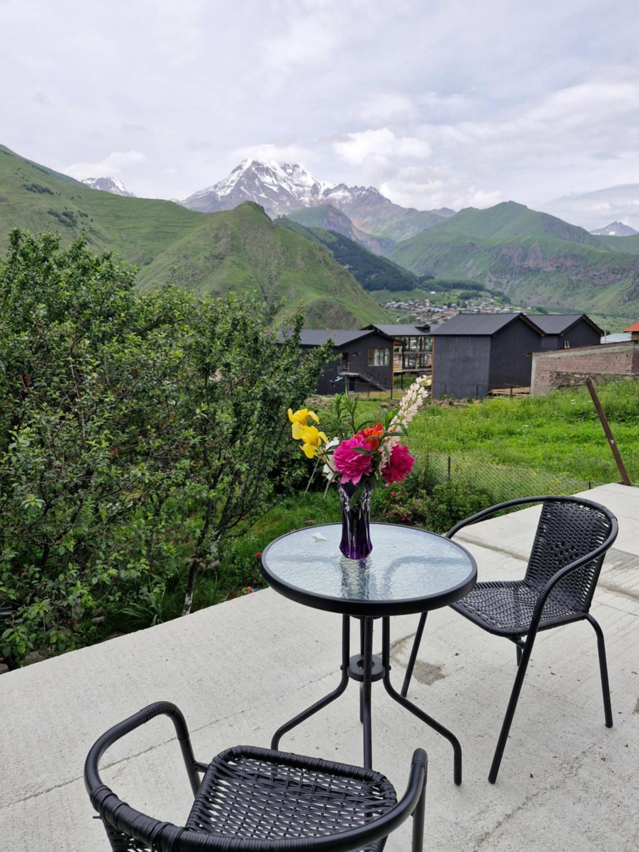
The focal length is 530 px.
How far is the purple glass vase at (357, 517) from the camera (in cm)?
203.9
